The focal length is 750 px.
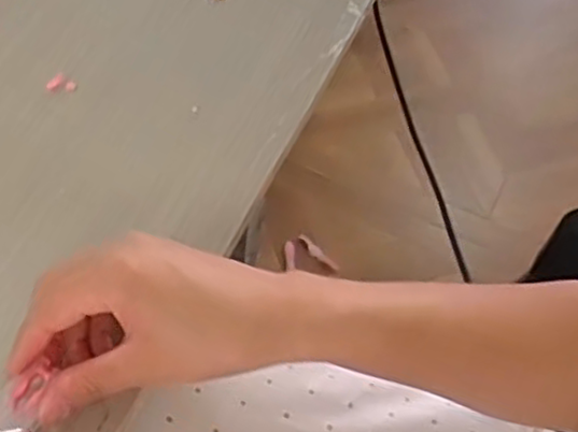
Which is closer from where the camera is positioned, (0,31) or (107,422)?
(107,422)

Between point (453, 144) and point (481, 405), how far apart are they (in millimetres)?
998

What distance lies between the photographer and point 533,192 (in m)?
1.325

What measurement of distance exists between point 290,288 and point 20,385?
12.6cm

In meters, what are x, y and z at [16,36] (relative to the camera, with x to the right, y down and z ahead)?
(-0.171, -0.113, 0.445)

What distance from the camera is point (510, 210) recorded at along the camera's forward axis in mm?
1295

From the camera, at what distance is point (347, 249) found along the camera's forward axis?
1.225 m

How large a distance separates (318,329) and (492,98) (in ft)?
3.859

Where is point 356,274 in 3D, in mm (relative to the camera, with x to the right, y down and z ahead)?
(100, 88, 1195)

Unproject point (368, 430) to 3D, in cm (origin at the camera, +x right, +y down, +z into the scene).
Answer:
(4.2, 12.0, 44.4)

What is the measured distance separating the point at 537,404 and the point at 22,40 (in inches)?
13.86

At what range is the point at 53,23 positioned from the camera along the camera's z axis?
45.4 cm

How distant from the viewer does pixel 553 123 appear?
1.413 metres

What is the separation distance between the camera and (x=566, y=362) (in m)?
0.377

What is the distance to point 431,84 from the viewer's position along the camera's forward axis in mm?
1397

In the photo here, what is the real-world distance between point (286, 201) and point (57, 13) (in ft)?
2.691

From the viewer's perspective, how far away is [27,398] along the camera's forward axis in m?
0.320

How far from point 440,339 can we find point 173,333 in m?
0.123

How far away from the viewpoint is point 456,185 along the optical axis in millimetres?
1304
